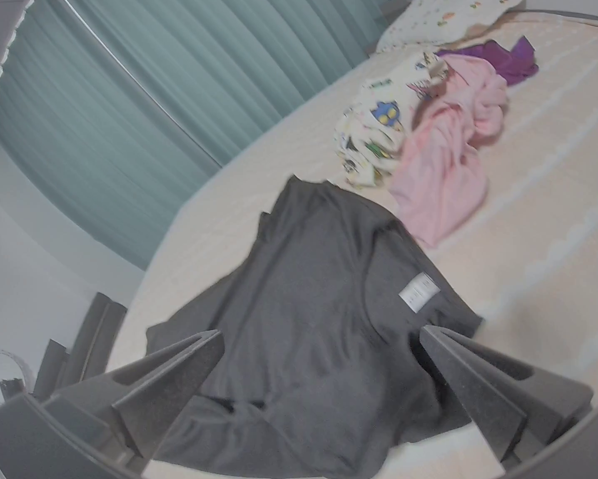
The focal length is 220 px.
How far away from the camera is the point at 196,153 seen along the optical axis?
4.991 ft

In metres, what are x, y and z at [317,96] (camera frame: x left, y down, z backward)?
(-0.086, -0.731, -0.972)

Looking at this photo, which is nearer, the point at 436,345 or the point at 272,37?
the point at 436,345

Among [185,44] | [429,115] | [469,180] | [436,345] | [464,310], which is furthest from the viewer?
[185,44]

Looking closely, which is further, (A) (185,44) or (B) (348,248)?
(A) (185,44)

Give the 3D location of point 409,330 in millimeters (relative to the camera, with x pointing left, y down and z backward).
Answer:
(-90, 76, -159)

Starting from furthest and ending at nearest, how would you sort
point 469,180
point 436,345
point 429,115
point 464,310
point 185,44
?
point 185,44, point 429,115, point 469,180, point 464,310, point 436,345

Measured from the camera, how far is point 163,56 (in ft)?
3.326

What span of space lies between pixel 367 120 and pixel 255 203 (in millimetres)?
353

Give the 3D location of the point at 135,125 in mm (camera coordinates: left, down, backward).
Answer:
(1268, -834, -1294)

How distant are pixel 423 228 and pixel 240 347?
26.1 cm

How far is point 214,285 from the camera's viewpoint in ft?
1.313

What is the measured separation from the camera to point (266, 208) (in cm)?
47.4

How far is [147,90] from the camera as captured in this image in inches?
44.84

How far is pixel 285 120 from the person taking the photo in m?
1.050

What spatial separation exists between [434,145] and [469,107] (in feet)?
0.264

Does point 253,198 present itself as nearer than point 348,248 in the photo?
No

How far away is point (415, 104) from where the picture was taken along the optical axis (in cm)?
23.8

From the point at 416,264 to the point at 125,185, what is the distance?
2.234m

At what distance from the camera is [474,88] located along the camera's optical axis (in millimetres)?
184

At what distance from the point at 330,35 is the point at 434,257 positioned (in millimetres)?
1634

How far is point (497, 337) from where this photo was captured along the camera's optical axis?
113 millimetres

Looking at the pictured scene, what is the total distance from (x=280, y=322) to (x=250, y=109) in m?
1.529
